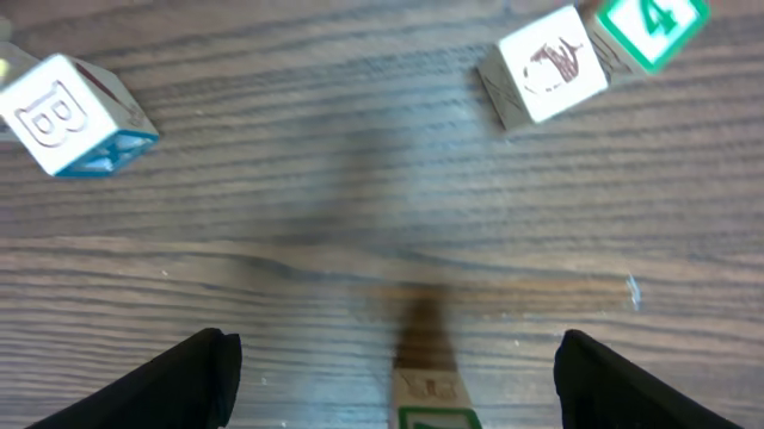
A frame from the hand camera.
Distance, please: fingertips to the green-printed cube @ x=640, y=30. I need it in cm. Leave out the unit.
13.6
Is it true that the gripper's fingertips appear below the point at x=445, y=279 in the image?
yes
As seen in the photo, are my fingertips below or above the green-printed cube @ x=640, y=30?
below
